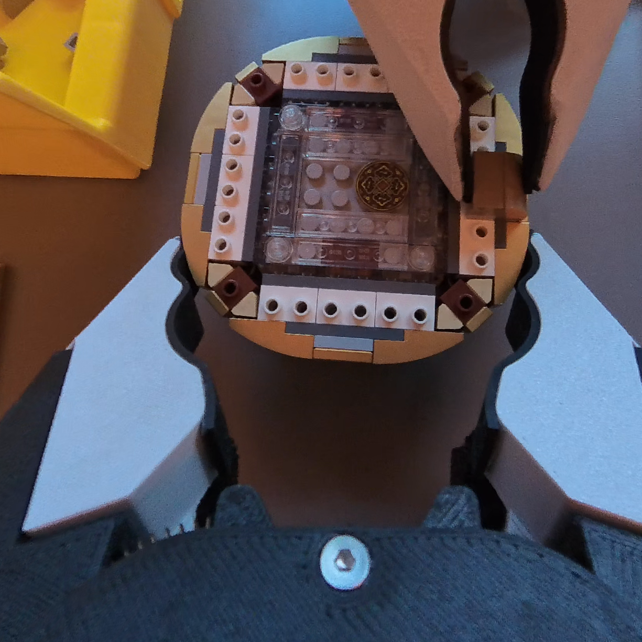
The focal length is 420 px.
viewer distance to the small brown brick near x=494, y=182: 10.4 centimetres.
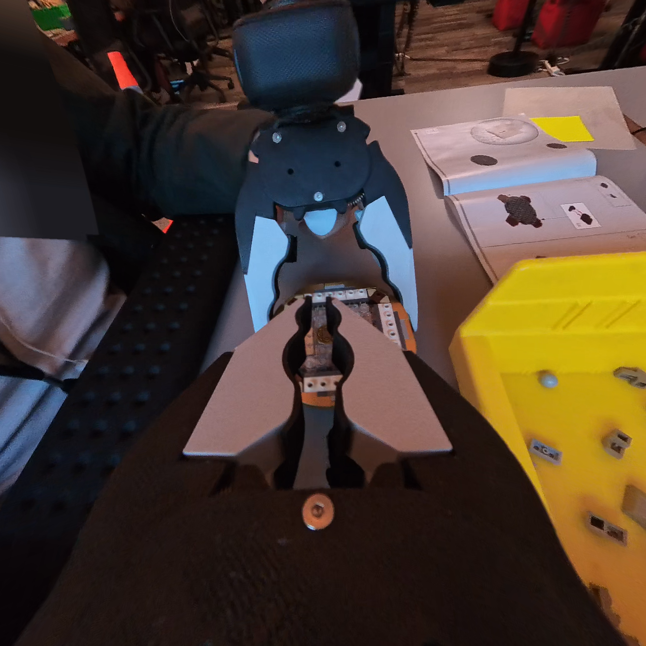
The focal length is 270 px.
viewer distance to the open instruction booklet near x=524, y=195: 30.9 centimetres.
